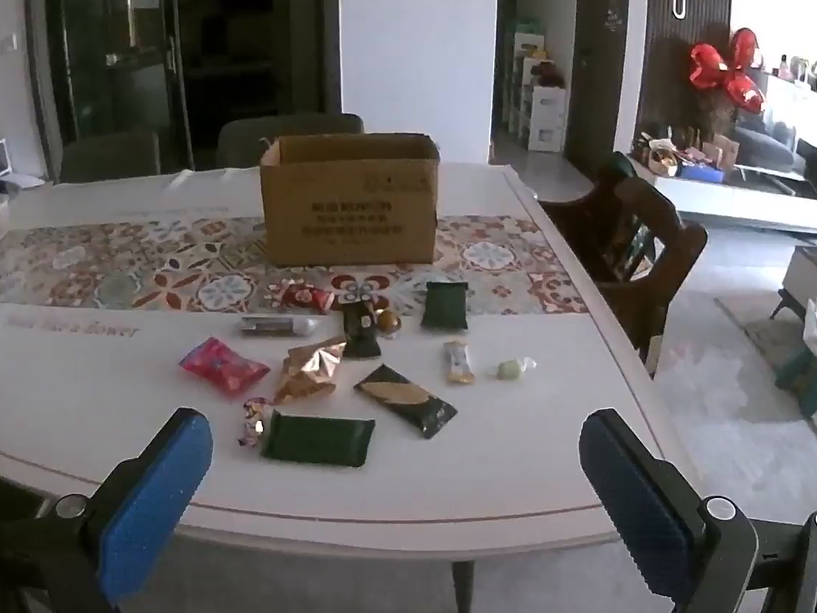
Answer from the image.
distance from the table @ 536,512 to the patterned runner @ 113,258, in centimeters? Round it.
About 71 cm.

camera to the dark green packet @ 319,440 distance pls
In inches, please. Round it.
About 14 in.

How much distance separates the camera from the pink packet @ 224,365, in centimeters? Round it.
About 42 cm.

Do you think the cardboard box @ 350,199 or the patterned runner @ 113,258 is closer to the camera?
The cardboard box.

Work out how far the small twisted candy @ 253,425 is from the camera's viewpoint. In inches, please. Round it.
About 14 in.

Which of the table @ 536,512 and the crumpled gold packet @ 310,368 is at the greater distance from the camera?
The crumpled gold packet.

